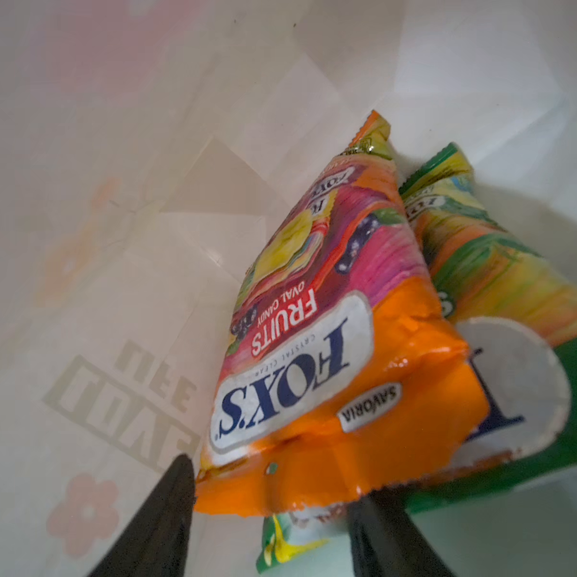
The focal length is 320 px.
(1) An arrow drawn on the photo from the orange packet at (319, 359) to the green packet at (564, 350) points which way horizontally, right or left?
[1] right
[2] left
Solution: [1] right
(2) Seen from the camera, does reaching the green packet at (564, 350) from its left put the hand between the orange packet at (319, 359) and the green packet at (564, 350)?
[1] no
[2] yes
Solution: [2] yes
